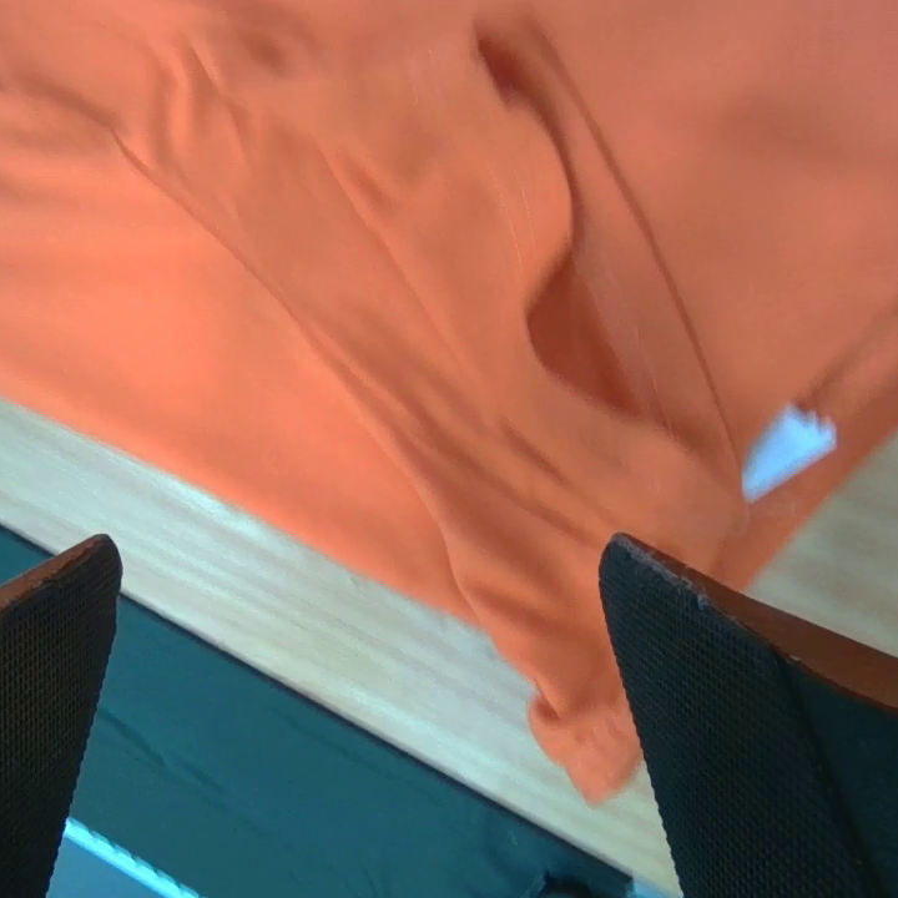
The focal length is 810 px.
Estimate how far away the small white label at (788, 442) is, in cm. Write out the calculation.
Actual size ~ 2.4 cm
Edges: (744, 472), (823, 420)
Size in the image = sqrt((823 - 744)**2 + (472 - 420)**2) = 95 px
Distance from the camera = focal length * actual size / size in the image = 810 * 2.4 / 95 = 20.5 cm
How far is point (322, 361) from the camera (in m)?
0.249
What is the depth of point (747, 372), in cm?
21.5
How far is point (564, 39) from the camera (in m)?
0.203
